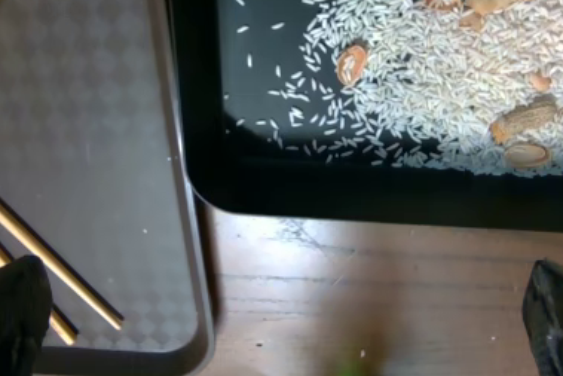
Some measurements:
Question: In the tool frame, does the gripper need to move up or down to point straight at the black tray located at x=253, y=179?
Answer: Down.

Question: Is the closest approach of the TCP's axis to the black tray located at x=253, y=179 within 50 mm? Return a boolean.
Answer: False

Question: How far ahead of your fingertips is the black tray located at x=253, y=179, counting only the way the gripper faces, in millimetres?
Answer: 152 mm.

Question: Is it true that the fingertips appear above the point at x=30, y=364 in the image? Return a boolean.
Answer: True.

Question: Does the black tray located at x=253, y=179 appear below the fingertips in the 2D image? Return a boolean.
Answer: False.

